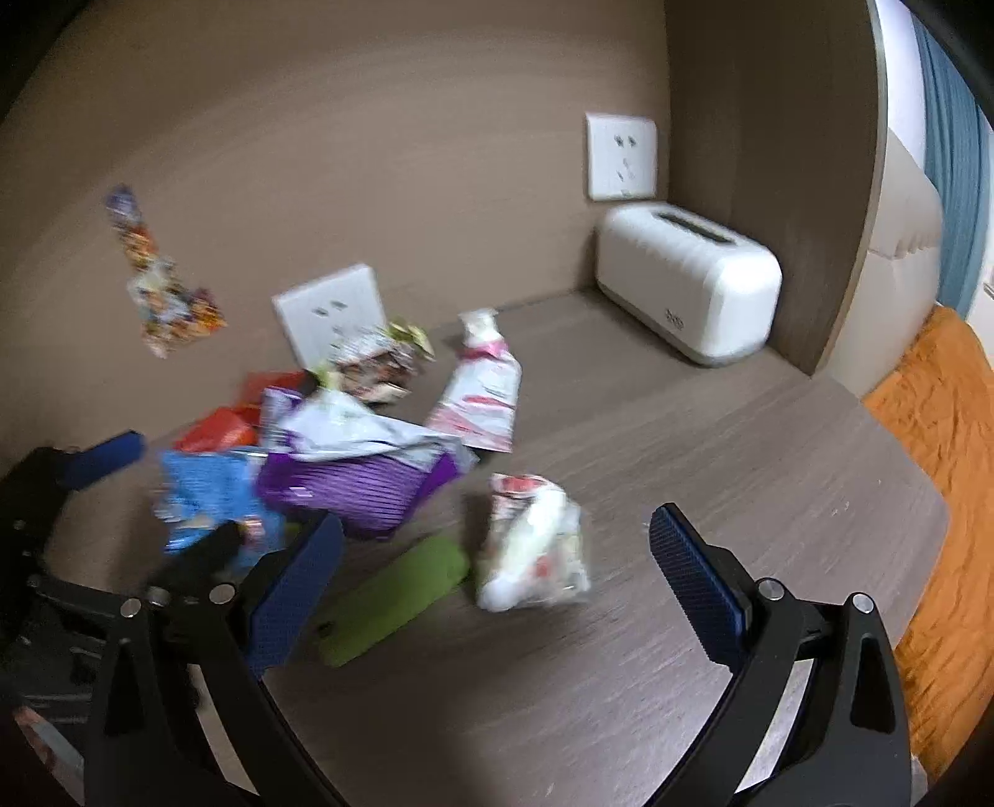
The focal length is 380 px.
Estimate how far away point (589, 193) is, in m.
0.32
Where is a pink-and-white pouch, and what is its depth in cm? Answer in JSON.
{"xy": [478, 405], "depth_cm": 26.4}
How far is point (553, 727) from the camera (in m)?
0.12
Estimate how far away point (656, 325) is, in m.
0.31
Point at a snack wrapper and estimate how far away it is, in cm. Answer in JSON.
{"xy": [529, 562], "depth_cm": 15.2}
